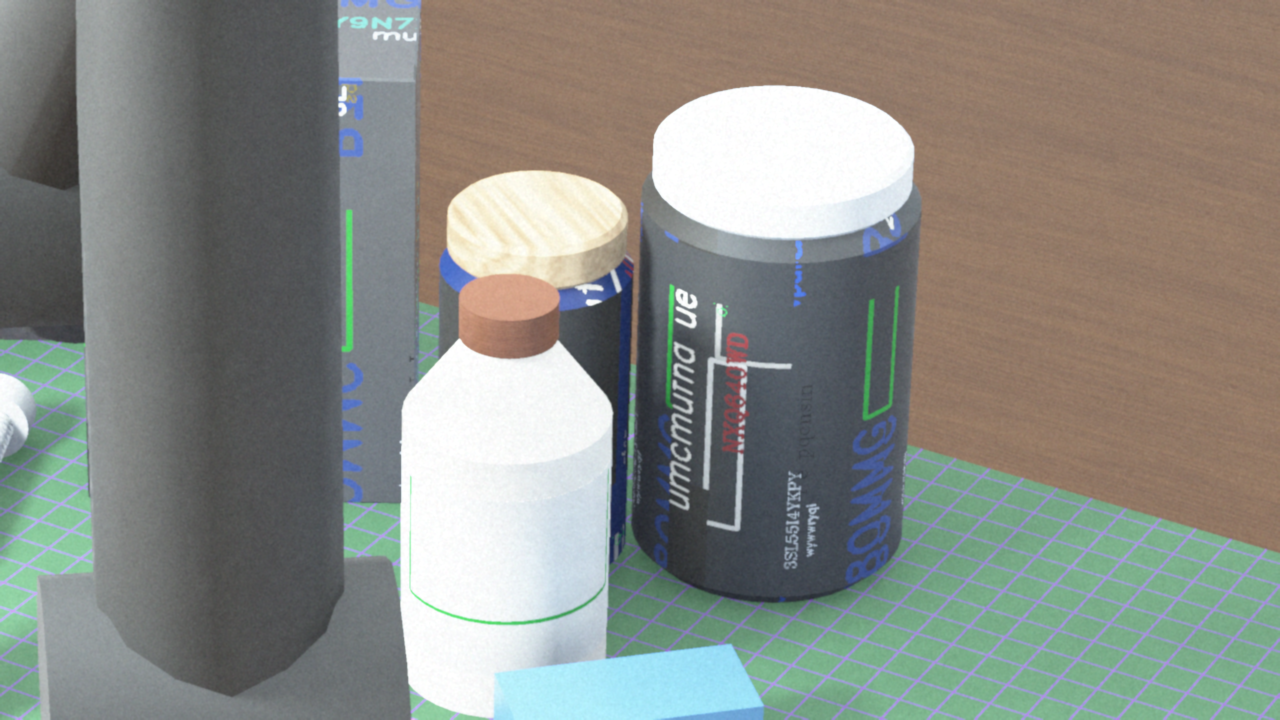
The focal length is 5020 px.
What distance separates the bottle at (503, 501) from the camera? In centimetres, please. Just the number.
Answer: 150
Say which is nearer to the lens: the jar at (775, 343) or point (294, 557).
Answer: point (294, 557)
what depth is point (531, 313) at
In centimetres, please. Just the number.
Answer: 149
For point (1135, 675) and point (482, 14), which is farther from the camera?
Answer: point (482, 14)
